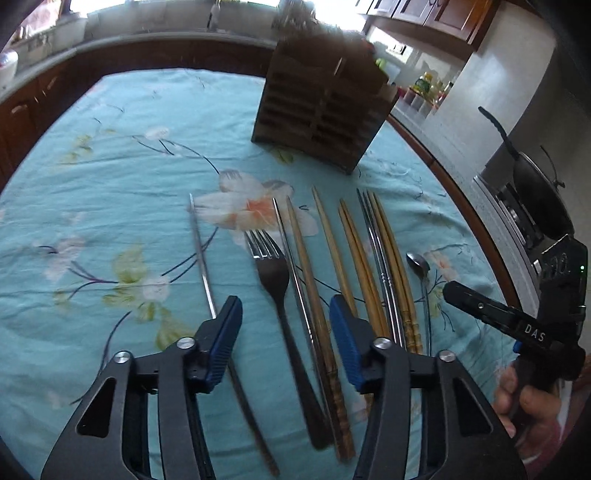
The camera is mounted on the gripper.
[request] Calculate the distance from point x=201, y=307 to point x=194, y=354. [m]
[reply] Point x=201, y=307 and point x=194, y=354 sit about 0.068 m from each other.
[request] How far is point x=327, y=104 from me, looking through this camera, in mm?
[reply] The distance between the lens and point x=327, y=104 is 220 mm.
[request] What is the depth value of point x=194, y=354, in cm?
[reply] The distance between the lens and point x=194, y=354 is 7.2 cm.
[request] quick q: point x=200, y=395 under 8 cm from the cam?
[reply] No.
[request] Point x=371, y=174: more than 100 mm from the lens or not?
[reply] Yes.
